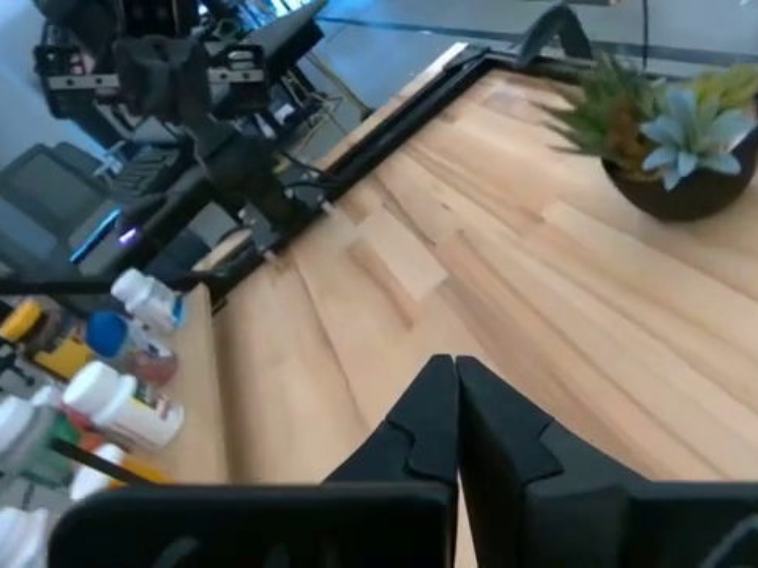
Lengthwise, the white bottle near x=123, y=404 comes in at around 10 cm.
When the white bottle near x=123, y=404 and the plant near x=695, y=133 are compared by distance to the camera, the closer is the plant.
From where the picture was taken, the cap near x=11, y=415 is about 45 cm away.
